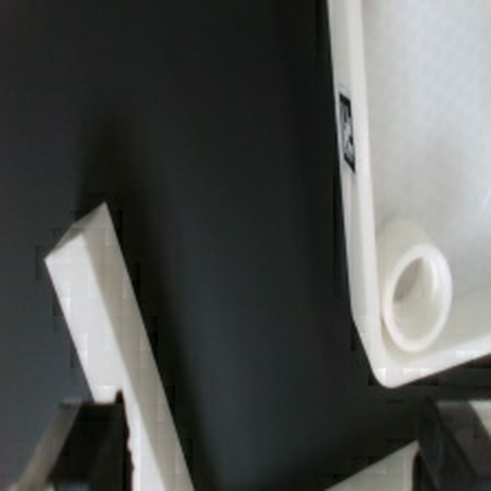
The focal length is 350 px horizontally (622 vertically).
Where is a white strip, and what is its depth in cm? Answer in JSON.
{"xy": [88, 270], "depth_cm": 16.3}
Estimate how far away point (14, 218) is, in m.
0.192
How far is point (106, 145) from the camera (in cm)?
18.5
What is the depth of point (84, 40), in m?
0.175
